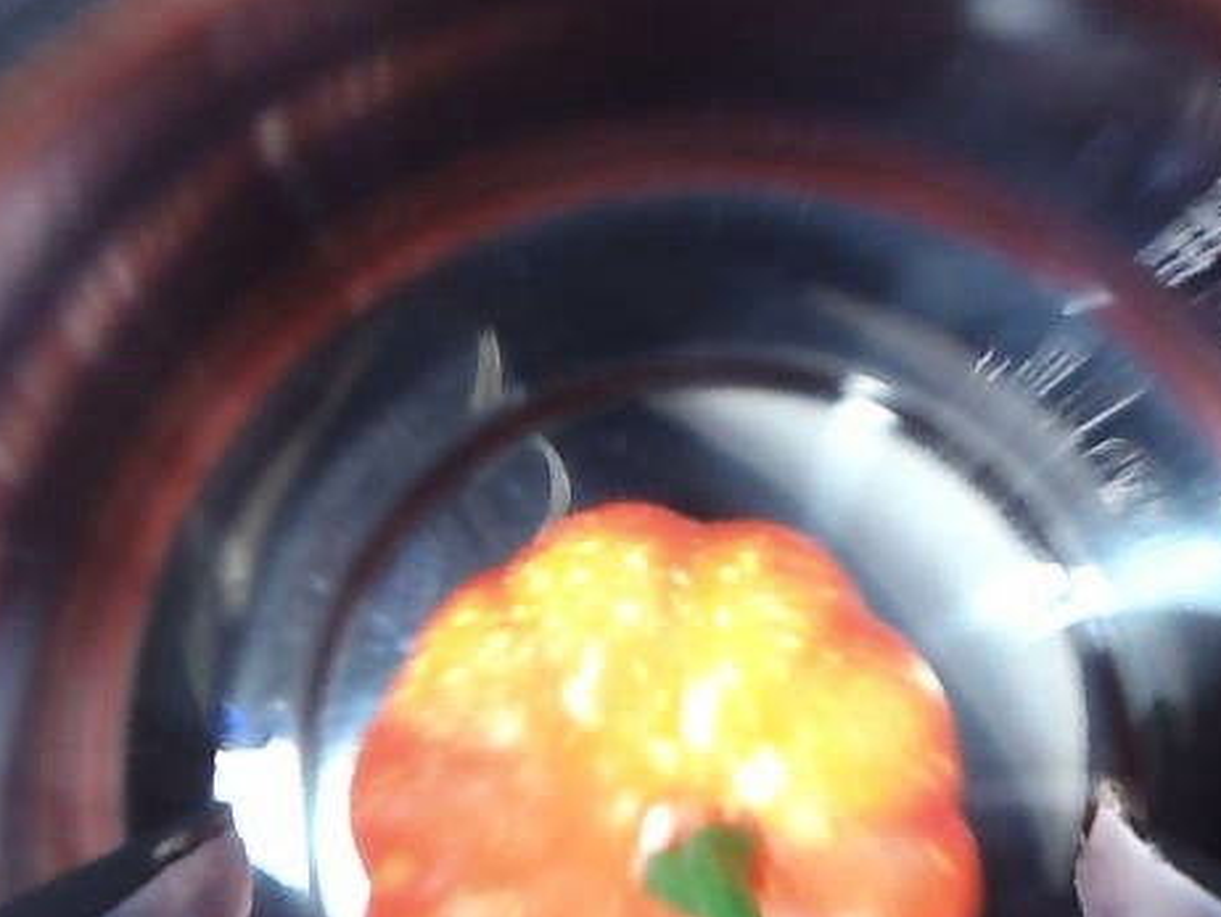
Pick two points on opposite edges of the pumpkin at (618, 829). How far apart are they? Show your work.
Physical size ≈ 6.4 cm
Edge pixels: (359, 842), (961, 814)
Size in the image = √((961 − 359)² + (842 − 814)²) = 603 px
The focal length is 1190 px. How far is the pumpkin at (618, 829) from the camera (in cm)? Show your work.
Distance = focal length × physical size / size in the image = 1190 × 6.4 / 603 = 12.6 cm
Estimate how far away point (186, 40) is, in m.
0.14
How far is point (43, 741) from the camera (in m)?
0.16
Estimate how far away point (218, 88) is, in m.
0.14
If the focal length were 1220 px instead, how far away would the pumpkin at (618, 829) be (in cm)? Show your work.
Distance = focal length × physical size / size in the image = 1220 × 6.4 / 603 = 12.9 cm
